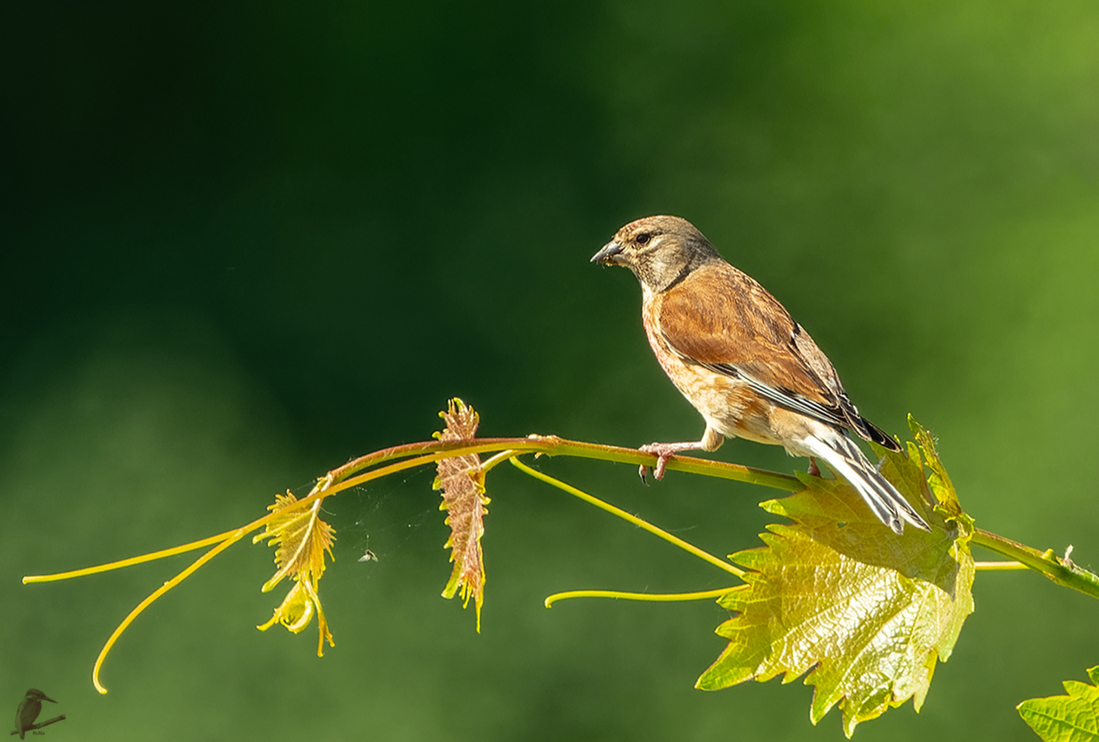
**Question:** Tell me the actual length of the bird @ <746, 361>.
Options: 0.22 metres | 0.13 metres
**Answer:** 0.13 metres

